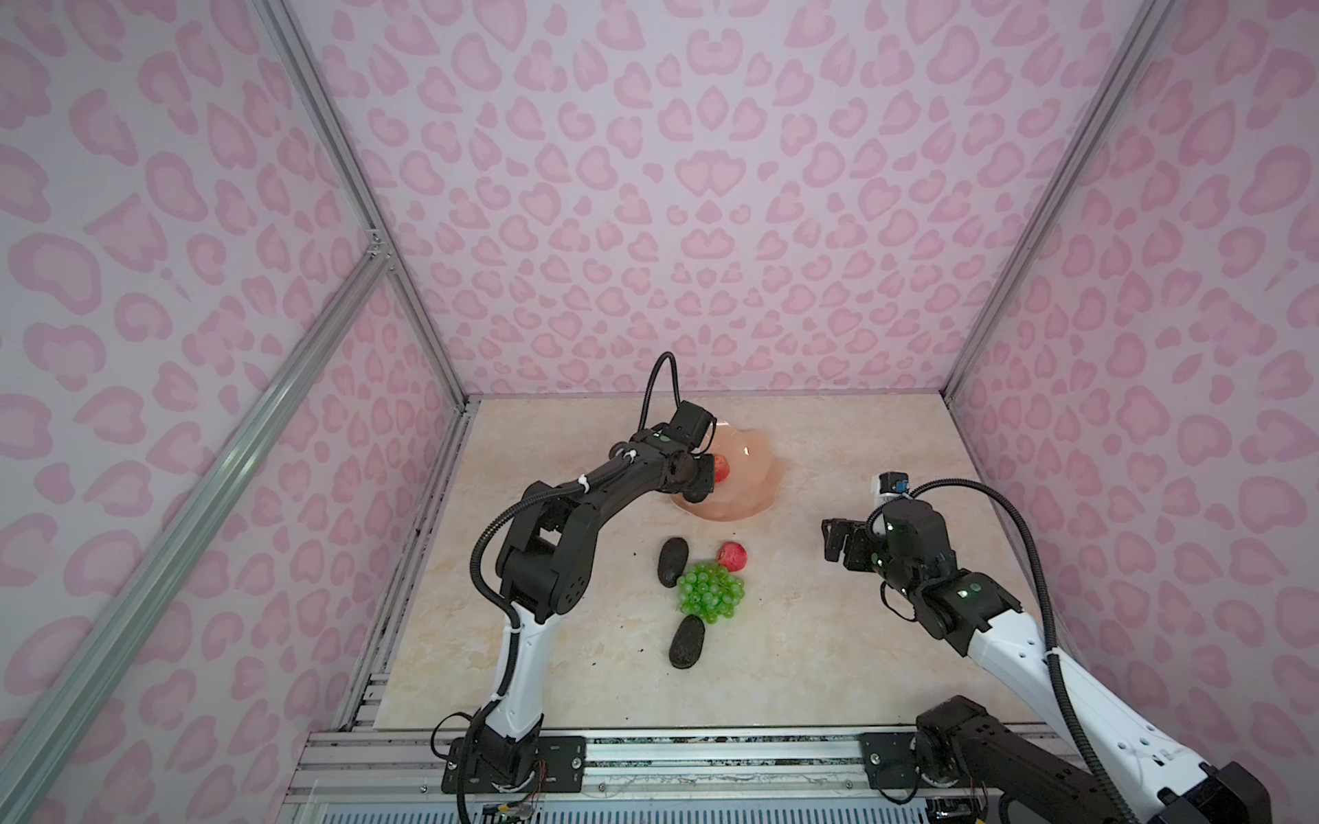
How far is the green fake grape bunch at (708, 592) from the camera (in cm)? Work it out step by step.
Physical size ~ 10.1 cm
Edges: (684, 573), (732, 610)
Apparent size = sqrt((732 - 684)**2 + (610 - 573)**2) = 61 px
Focal length ~ 510 px
Distance = focal length * physical size / apparent size = 510 * 10.1 / 61 = 84.4 cm
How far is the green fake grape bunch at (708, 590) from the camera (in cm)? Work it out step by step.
Physical size ~ 9.6 cm
Edges: (691, 613), (726, 568)
Apparent size = sqrt((726 - 691)**2 + (613 - 568)**2) = 57 px
Distance = focal length * physical size / apparent size = 510 * 9.6 / 57 = 85.9 cm
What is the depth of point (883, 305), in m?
1.090
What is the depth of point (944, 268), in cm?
102.2
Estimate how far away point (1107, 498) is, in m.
0.834
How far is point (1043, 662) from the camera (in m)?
0.494
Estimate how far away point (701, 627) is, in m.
0.852
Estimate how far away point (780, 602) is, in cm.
90.7
